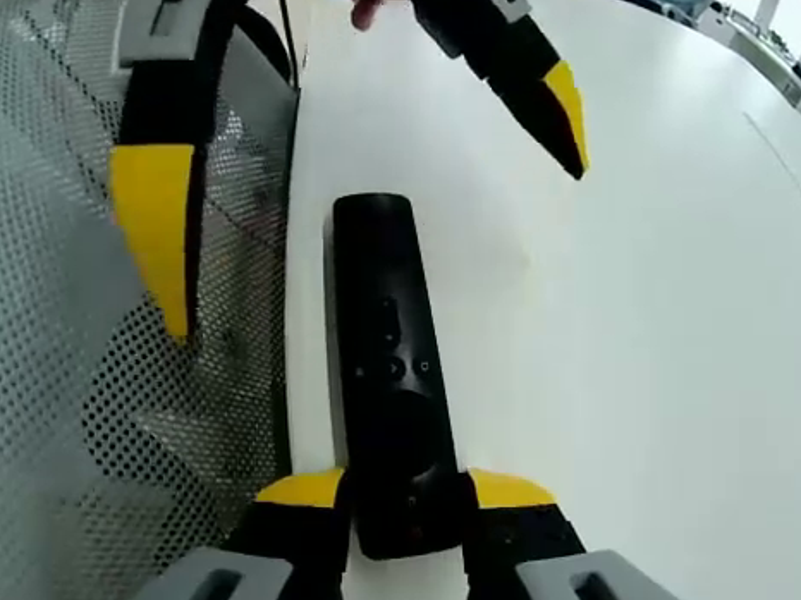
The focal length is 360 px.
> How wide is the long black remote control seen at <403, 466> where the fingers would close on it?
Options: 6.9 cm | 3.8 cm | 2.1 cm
3.8 cm
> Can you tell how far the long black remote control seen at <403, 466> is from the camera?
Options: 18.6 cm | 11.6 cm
11.6 cm
